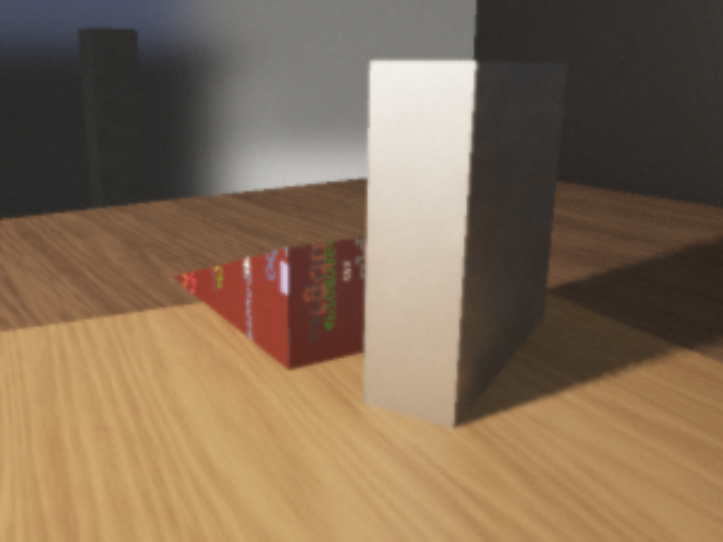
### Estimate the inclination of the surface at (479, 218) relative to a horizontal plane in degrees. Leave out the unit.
90

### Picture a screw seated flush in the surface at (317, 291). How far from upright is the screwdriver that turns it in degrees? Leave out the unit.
90

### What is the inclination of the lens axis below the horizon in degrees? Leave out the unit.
17

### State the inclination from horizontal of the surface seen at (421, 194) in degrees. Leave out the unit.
90

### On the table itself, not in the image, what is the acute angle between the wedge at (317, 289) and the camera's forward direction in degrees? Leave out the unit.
34

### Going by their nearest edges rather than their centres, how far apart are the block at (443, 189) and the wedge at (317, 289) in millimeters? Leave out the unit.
23

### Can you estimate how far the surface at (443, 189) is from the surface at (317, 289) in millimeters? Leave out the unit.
90

